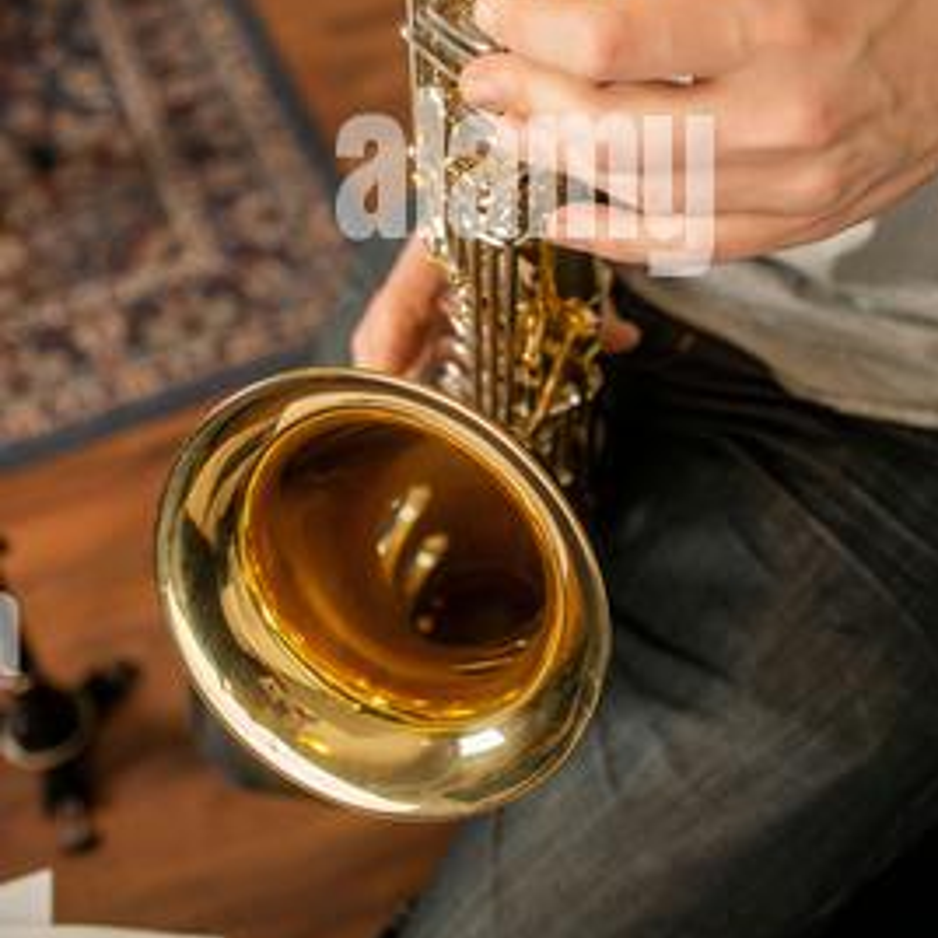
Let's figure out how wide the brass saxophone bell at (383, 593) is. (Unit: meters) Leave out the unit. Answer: 0.123
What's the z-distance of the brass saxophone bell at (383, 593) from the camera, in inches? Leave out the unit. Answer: 23.0
